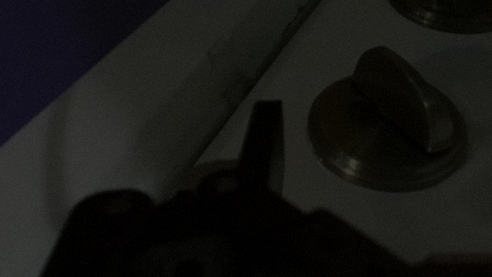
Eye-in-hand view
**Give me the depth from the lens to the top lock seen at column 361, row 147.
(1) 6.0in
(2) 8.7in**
(2) 8.7in

